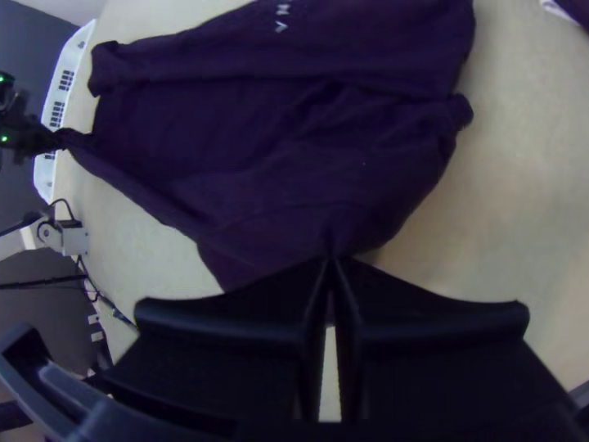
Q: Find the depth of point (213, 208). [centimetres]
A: 26.7
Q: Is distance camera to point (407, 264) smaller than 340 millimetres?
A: yes
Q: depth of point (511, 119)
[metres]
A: 0.164
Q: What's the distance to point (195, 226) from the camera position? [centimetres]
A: 27.4
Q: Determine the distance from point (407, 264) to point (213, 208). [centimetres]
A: 18.5
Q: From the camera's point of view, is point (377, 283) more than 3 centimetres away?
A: yes
